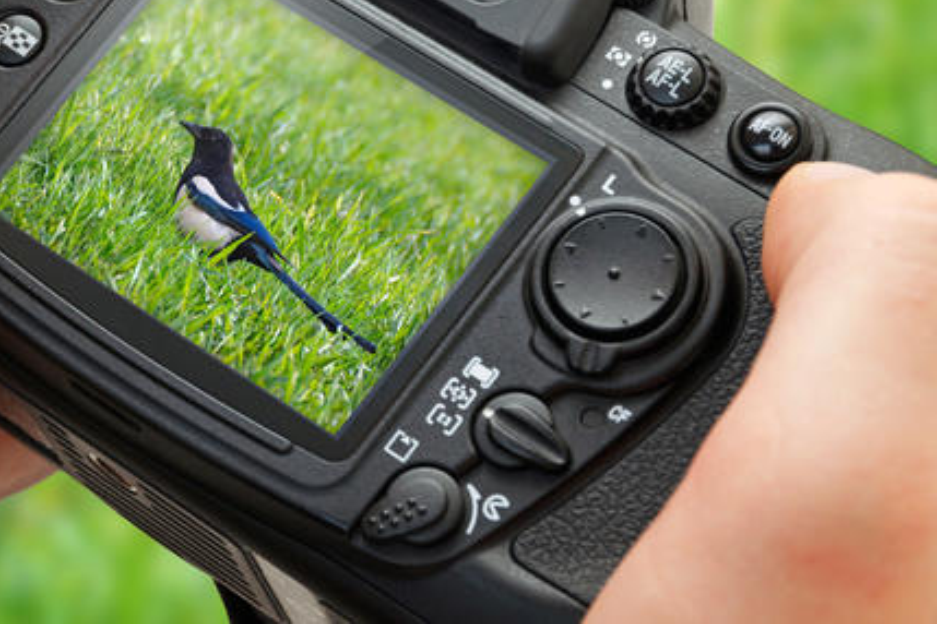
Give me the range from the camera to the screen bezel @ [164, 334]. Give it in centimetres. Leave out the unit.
32.2
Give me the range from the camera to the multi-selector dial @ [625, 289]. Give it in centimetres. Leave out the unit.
31.1
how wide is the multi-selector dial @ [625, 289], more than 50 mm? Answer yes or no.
no
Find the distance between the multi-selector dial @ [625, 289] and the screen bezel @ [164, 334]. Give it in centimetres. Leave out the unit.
6.0
